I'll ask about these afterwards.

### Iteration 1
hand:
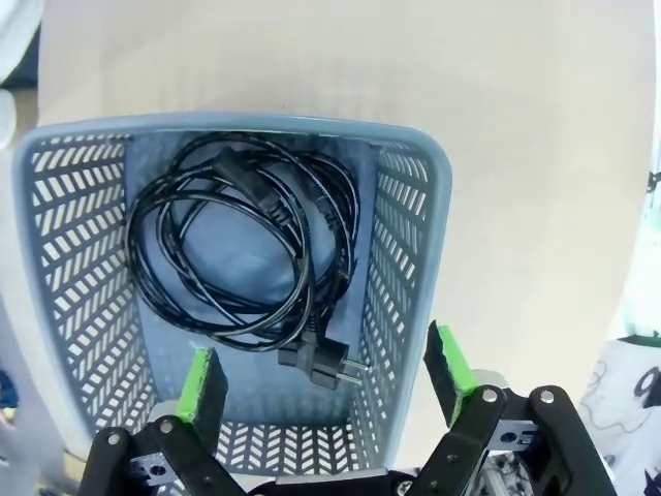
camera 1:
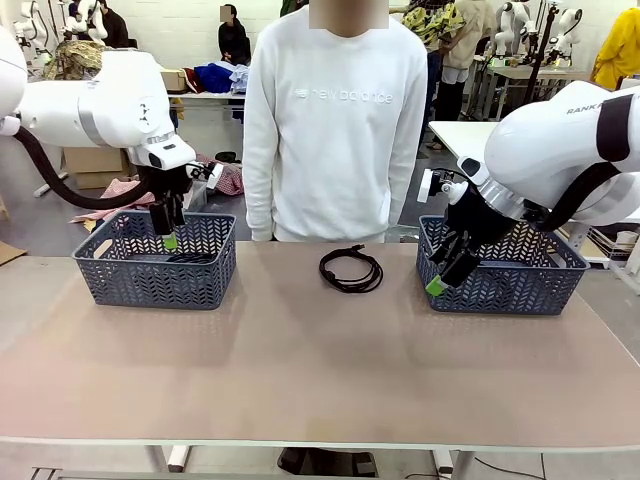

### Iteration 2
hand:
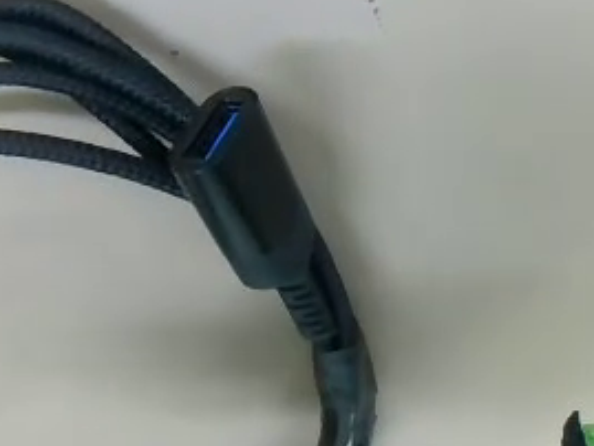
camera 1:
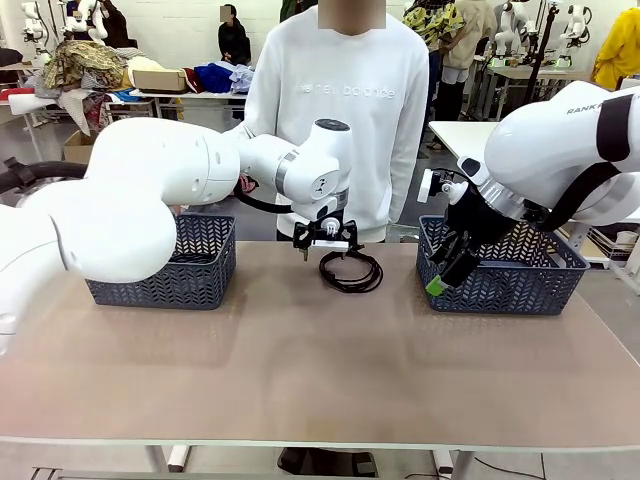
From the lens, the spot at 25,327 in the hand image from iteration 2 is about 17.5 cm away.
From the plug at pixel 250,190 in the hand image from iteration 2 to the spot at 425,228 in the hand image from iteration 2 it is 5.4 cm.
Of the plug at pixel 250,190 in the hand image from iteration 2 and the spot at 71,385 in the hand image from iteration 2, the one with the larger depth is the spot at 71,385 in the hand image from iteration 2.
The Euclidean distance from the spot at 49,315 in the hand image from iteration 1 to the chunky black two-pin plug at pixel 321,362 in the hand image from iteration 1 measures 20.4 cm.
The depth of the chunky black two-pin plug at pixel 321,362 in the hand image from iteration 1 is 29.2 cm.
